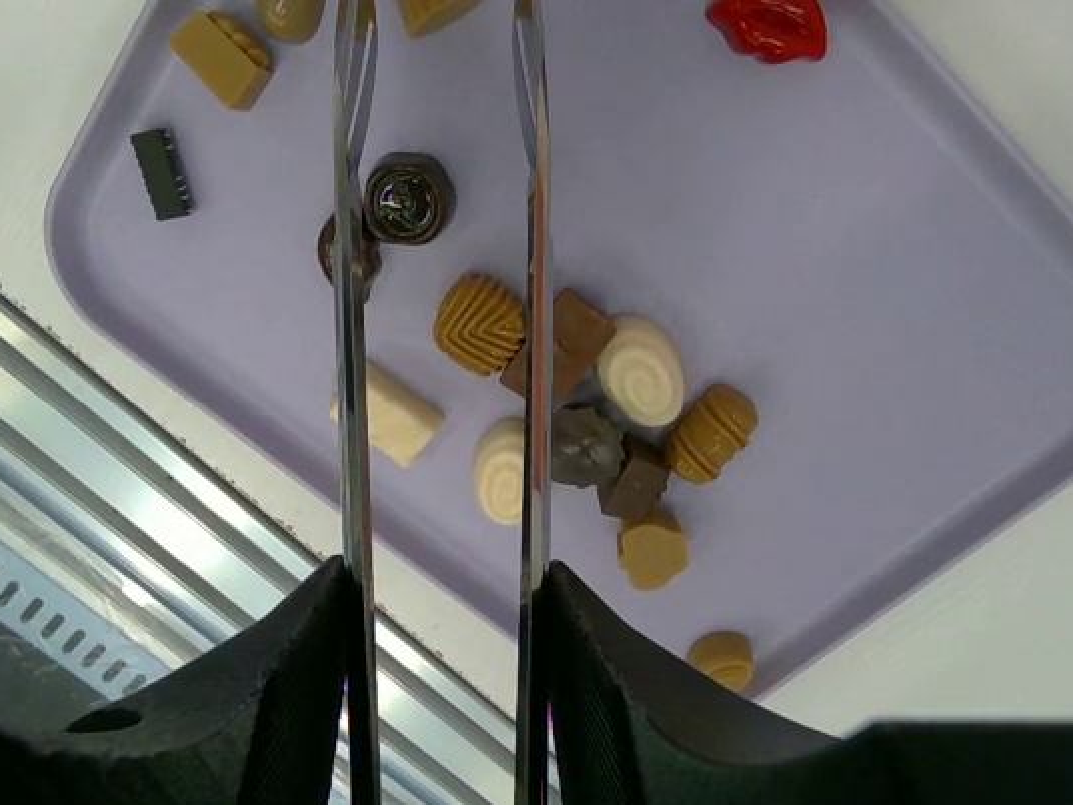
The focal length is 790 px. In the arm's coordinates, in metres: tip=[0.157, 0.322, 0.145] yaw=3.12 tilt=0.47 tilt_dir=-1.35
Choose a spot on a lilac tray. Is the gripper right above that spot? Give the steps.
Lilac tray: pixel (846, 248)
Going straight down, the gripper lands at: (498, 377)
Offset right in the image ~ 0.105 m
Offset up in the image ~ 0.046 m
Image right, in the arm's axes = (cos(yaw), sin(yaw)) = (cos(3.12), sin(3.12)) = (-1.000, 0.022)
Image up, in the arm's axes = (-sin(yaw), cos(yaw)) = (-0.022, -1.000)
Move = offset right * image right + offset up * image up = 0.105 * (-1.000, 0.022) + 0.046 * (-0.022, -1.000) = (-0.106, -0.044) m
Goal = tip + move = (0.157, 0.322) + (-0.106, -0.044) = (0.051, 0.278) m
Length of the move = sqrt((-0.106)**2 + (-0.044)**2) = 0.115 m
Lined up (within 0.02 m)? 0.115 >= 0.02, so no
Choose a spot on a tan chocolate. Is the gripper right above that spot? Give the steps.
Tan chocolate: pixel (722, 424)
Going straight down, the gripper lands at: (498, 377)
Offset right in the image ~ 0.073 m
Offset up in the image ~ -0.008 m
Image right, in the arm's axes = (cos(yaw), sin(yaw)) = (cos(3.12), sin(3.12)) = (-1.000, 0.022)
Image up, in the arm's axes = (-sin(yaw), cos(yaw)) = (-0.022, -1.000)
Move = offset right * image right + offset up * image up = 0.073 * (-1.000, 0.022) + (-0.008) * (-0.022, -1.000) = (-0.073, 0.010) m
Goal = tip + move = (0.157, 0.322) + (-0.073, 0.010) = (0.084, 0.332) m
Length of the move = sqrt((-0.073)**2 + 0.010**2) = 0.074 m
Lined up (within 0.02 m)? 0.074 >= 0.02, so no
